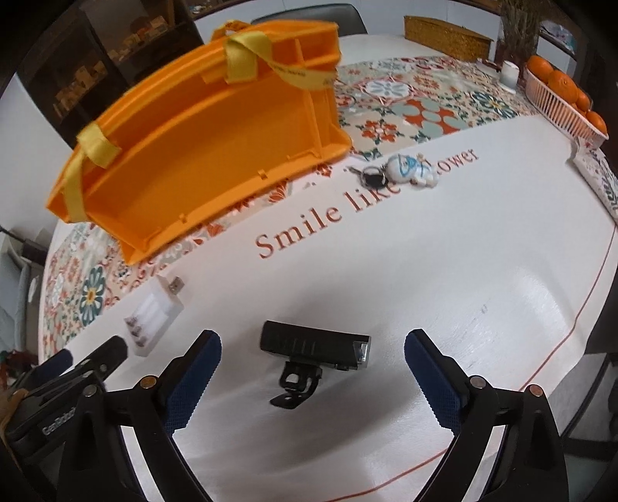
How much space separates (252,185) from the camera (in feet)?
0.726

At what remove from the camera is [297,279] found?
192 mm

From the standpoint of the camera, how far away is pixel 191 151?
0.166m

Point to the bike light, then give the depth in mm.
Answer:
[315, 346], 142 mm

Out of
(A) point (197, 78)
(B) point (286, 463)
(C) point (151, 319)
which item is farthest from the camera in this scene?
(C) point (151, 319)

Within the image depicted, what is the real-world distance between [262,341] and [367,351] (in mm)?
68

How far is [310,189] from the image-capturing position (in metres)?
0.227

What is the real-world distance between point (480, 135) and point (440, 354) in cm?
31.4

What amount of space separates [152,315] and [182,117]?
183mm

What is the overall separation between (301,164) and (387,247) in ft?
0.382

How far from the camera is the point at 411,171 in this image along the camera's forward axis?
0.194 meters

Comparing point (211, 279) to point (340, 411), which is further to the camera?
point (211, 279)

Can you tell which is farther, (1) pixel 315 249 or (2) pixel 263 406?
(1) pixel 315 249

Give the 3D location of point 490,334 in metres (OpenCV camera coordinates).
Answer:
(0.141, 0.055, 0.145)

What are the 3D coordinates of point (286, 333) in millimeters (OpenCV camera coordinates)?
(-17, 43, 148)

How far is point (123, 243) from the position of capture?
204 mm

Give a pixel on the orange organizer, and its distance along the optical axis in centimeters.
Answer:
(216, 128), 15.7 centimeters

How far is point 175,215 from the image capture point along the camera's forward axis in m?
0.216

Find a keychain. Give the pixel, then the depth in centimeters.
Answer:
(402, 170), 19.4 centimeters

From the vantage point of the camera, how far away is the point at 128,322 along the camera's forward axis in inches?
7.56
